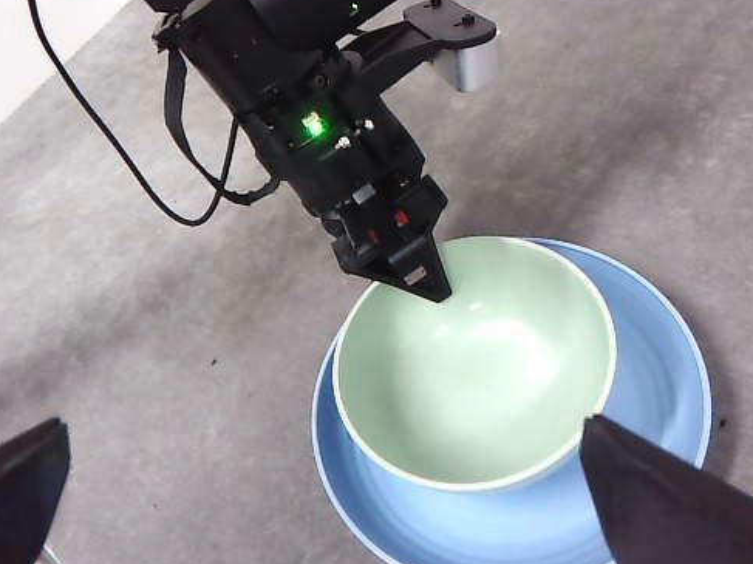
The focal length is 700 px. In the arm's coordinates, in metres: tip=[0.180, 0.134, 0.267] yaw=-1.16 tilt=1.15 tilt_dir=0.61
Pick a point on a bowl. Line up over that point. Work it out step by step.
Bowl: at (475, 365)
Going straight down, the gripper lands: below the picture
Offset right in the picture ≈ -0.006 m
Offset up in the picture ≈ 0.160 m
Picture right, in the arm's axes = (cos(yaw), sin(yaw)) = (cos(-1.16), sin(-1.16)) = (0.399, -0.917)
Picture up, in the arm's axes = (-sin(yaw), cos(yaw)) = (0.917, 0.399)
Move = offset right × picture right + offset up × picture up = -0.006 × (0.399, -0.917) + 0.160 × (0.917, 0.399) = (0.144, 0.069) m
New position = tip + move = (0.180, 0.134) + (0.144, 0.069) = (0.324, 0.203) m
Distance to move = √(0.144² + 0.069²) = 0.160 m
Already lined up (within 0.02 m)? 0.160 ≥ 0.02, so no
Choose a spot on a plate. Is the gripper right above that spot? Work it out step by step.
Plate: at (661, 365)
Going straight down, the gripper lands: below the picture
Offset right in the picture ≈ 0.084 m
Offset up in the picture ≈ 0.139 m
Picture right, in the arm's axes = (cos(yaw), sin(yaw)) = (cos(-1.16), sin(-1.16)) = (0.399, -0.917)
Picture up, in the arm's axes = (-sin(yaw), cos(yaw)) = (0.917, 0.399)
Move = offset right × picture right + offset up × picture up = 0.084 × (0.399, -0.917) + 0.139 × (0.917, 0.399) = (0.161, -0.022) m
New position = tip + move = (0.180, 0.134) + (0.161, -0.022) = (0.341, 0.112) m
Distance to move = √(0.161² + (-0.022)²) = 0.162 m
Lined up (within 0.02 m)? 0.162 ≥ 0.02, so no
